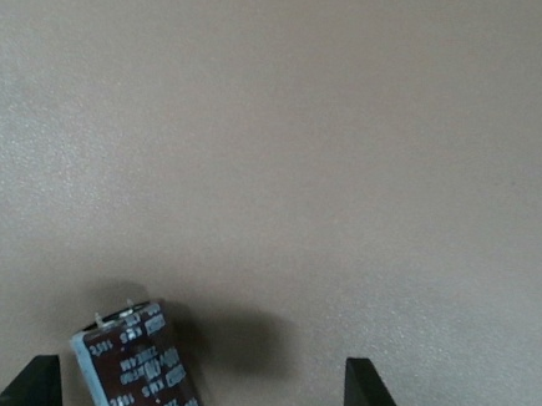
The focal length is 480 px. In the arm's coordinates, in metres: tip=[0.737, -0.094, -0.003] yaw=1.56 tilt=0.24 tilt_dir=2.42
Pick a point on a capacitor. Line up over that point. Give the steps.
Capacitor: at (145, 390)
Spot straight below the gripper: (202, 384)
Error right in the image ≈ -0.018 m
Error up in the image ≈ 0.007 m
Image right, in the arm's axes = (cos(yaw), sin(yaw)) = (cos(1.56), sin(1.56)) = (0.011, 1.000)
Image up, in the arm's axes = (-sin(yaw), cos(yaw)) = (-1.000, 0.011)
Move = error right * image right + error up * image up = -0.018 * (0.011, 1.000) + 0.007 * (-1.000, 0.011) = (-0.007, -0.018) m
Goal = tip + move = (0.737, -0.094) + (-0.007, -0.018) = (0.730, -0.112) m
Length of the move = sqrt((-0.007)^2 + (-0.018)^2) = 0.019 m
Lined up before moving (within 0.02 m)? 0.019 < 0.02, so yes
